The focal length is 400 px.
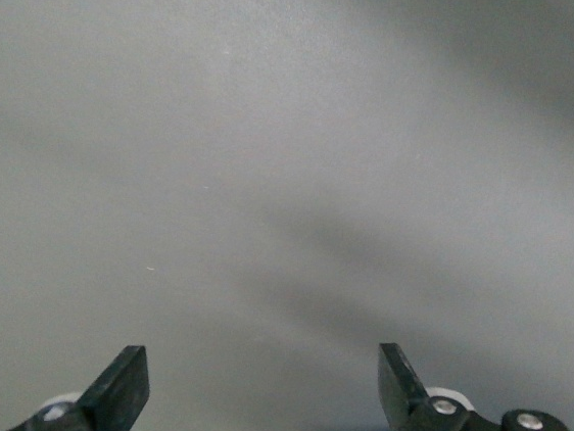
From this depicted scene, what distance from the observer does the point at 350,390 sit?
1.656 feet

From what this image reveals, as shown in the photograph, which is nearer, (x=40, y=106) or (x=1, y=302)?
(x=40, y=106)

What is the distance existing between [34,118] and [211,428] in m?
0.446

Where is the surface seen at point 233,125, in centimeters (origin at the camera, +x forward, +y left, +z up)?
(43.6, 5.9, 9.9)

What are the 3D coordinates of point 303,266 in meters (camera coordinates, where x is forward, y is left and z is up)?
(0.468, -0.020, -0.060)

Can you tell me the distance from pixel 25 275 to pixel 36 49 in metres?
0.267

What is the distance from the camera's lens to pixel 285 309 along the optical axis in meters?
0.483

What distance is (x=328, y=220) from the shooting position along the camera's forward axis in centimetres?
45.3

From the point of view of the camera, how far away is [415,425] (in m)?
0.097

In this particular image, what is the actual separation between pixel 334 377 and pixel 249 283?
0.543 ft

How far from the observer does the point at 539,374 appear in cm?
48.6

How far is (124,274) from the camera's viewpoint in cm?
48.3

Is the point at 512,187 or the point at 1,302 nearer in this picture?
the point at 512,187

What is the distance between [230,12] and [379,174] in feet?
0.756

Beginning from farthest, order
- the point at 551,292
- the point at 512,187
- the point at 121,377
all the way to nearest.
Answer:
the point at 551,292, the point at 512,187, the point at 121,377

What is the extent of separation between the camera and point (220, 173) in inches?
17.63

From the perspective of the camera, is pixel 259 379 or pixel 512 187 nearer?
pixel 512 187

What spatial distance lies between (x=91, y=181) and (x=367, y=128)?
31.9cm

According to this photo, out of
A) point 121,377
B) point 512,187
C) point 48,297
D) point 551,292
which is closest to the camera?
point 121,377

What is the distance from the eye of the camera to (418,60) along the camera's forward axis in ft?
1.336

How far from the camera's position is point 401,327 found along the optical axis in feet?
1.575

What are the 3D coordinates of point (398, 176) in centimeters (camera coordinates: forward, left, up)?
(43.7, -12.3, 4.3)

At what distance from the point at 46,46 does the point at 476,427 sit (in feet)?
1.655
